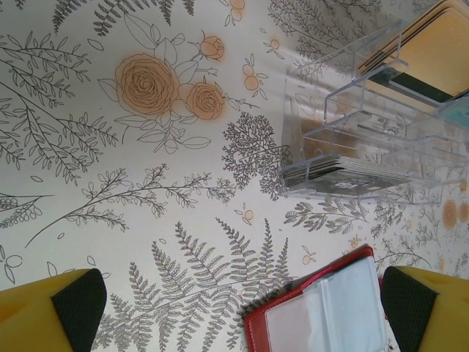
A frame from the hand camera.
Question: how far is the red cover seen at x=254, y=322 away from the gripper tips
[A] 7.1 cm
[B] 14.3 cm
[C] 3.5 cm
Answer: B

